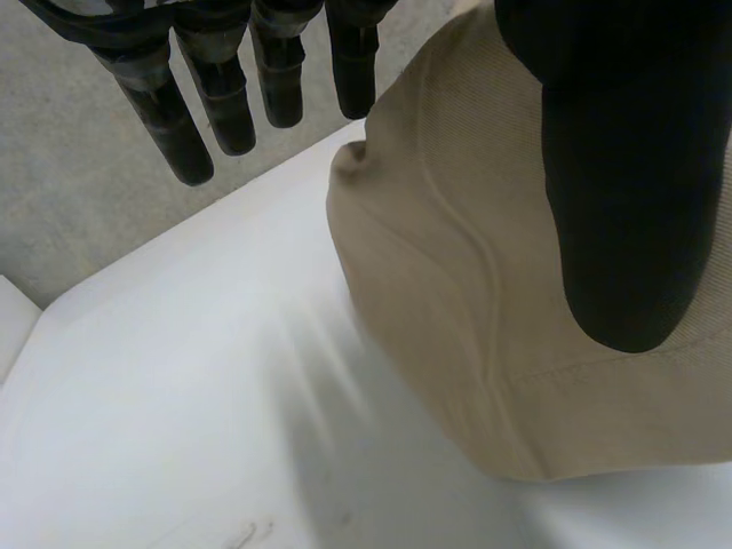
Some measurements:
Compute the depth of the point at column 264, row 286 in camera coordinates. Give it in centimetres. 39.4 centimetres
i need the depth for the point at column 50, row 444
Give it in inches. 13.6 inches
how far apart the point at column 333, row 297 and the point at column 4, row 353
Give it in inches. 18.0 inches
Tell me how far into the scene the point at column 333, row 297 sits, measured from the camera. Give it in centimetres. 33.5 centimetres
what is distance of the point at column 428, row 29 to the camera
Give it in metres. 0.715 metres
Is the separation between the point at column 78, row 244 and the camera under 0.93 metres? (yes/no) Yes
